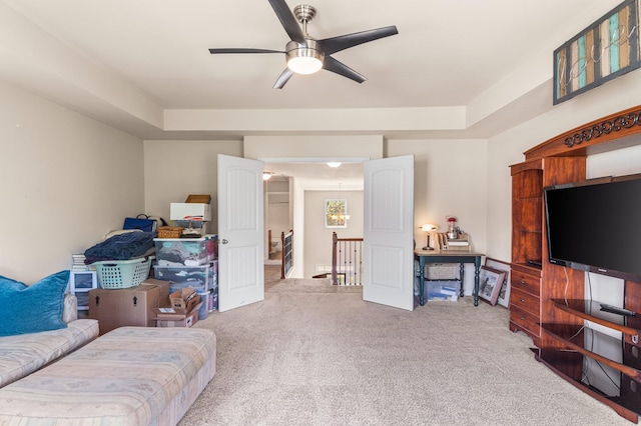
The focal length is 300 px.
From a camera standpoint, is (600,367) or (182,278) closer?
(600,367)

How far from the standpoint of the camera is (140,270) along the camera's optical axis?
10.7 ft

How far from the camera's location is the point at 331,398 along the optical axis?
2045 millimetres

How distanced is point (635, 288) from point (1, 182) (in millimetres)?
5061

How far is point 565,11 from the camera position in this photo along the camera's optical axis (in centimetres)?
210

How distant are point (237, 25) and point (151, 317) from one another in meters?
2.82

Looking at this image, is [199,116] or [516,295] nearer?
[516,295]

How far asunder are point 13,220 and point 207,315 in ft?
6.70

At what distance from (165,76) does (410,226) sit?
327 centimetres

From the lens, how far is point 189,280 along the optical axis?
144 inches

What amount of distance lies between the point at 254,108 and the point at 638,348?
4395mm

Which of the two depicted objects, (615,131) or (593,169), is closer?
(615,131)

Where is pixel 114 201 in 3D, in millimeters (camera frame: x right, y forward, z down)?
(-2687, 3938, -150)

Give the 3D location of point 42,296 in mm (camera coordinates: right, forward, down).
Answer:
(-2011, 2182, 605)

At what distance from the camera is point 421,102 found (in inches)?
151

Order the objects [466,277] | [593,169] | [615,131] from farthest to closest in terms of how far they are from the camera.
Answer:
[466,277], [593,169], [615,131]

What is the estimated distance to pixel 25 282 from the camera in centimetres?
271

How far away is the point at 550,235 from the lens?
104 inches

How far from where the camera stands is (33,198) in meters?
2.80

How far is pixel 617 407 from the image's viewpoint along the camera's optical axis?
187cm

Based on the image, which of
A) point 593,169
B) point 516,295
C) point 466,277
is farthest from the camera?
point 466,277

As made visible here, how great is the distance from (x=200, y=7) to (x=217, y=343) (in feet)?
9.16

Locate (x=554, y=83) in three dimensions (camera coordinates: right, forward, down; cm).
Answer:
(186, 240, -103)
